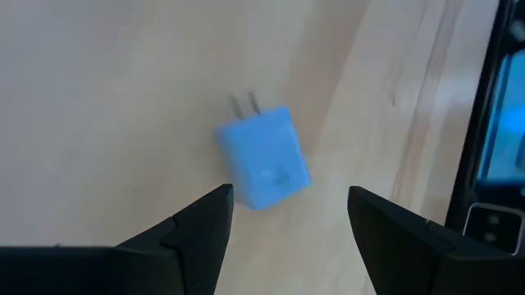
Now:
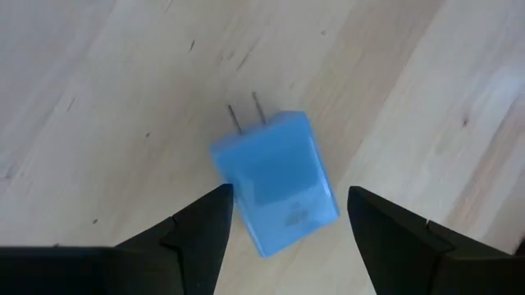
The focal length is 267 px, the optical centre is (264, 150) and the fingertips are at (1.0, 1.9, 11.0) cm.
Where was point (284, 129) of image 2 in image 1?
[272, 117]
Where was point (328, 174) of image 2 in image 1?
[302, 150]
